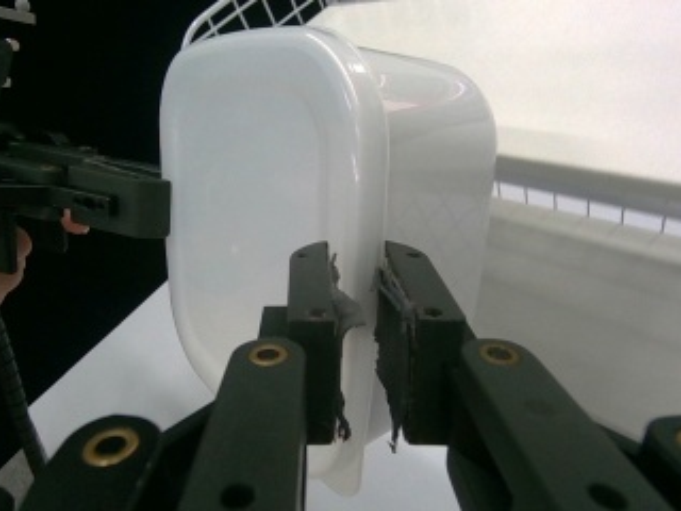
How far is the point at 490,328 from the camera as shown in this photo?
343 mm

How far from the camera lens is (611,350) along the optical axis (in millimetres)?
303

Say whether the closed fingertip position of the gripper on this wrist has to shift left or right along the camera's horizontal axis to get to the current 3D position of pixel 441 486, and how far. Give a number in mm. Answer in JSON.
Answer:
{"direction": "right", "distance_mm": 61}

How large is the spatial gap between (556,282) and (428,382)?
0.310 m

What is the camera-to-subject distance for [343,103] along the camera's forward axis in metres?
0.108

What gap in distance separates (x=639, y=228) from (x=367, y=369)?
0.332 meters

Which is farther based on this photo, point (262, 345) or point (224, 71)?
point (224, 71)

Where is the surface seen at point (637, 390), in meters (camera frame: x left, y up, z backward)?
(-0.176, -0.080, -0.282)

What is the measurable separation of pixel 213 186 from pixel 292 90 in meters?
0.065

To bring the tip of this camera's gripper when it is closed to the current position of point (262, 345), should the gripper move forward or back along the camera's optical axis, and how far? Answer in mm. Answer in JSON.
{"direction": "back", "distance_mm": 42}

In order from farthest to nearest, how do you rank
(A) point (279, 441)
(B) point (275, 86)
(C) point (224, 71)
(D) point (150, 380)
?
(D) point (150, 380) → (C) point (224, 71) → (B) point (275, 86) → (A) point (279, 441)

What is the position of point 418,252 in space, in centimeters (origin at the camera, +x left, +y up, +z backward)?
(-1.7, 0.1, -10.5)

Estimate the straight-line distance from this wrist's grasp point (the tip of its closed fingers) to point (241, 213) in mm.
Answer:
72

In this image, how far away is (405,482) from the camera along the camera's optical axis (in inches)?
12.12

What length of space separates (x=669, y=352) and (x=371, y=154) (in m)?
0.277

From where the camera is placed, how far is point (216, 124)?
168mm

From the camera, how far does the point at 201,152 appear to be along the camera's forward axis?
17.8 centimetres

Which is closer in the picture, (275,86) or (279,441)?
(279,441)

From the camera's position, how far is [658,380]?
11.10 inches

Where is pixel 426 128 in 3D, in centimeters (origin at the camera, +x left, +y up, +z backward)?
(-2.7, 4.0, -14.6)

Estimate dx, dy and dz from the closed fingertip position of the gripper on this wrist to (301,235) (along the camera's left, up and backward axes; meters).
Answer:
(0.015, 0.013, -0.031)

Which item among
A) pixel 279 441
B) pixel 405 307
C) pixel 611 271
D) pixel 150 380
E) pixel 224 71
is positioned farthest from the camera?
pixel 150 380

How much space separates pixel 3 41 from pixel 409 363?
22.7 cm

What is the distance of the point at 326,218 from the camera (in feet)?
0.416

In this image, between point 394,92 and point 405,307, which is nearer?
point 405,307

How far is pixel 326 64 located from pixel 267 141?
0.149ft

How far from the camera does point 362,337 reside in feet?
0.351
